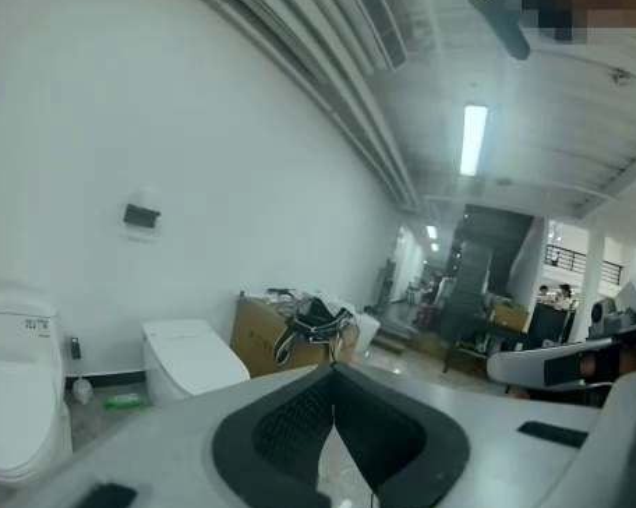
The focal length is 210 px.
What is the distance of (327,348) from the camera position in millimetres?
1189

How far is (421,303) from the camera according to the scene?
13.616 feet

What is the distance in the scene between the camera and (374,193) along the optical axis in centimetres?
320.7

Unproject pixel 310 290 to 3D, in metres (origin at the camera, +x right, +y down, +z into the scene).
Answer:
(-0.082, 0.396, 2.232)

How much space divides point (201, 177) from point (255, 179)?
16.79 inches

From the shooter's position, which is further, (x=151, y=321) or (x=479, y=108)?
(x=479, y=108)

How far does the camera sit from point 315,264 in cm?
236.4

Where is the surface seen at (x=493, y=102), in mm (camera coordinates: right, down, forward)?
(1581, -1407, 1342)

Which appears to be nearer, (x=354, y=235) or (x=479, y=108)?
(x=479, y=108)

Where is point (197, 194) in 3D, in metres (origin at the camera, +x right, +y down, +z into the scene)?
(-0.756, -0.375, 1.208)

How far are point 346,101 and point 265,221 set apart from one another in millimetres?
1299

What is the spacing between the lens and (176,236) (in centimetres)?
115.6

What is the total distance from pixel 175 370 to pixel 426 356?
131.36 inches

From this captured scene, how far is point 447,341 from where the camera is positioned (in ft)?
9.619

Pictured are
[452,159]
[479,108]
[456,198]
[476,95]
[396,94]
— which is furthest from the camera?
[456,198]

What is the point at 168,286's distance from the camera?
3.802ft

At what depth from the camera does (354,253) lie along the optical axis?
3.071 m

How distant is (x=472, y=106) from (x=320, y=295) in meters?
2.167

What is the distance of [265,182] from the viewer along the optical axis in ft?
5.262

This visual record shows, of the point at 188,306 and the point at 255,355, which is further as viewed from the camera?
the point at 255,355

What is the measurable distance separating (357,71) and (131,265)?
80.60 inches

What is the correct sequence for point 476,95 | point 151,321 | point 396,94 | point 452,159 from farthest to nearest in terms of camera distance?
point 452,159, point 396,94, point 476,95, point 151,321

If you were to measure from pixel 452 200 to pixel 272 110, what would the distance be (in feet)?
10.033
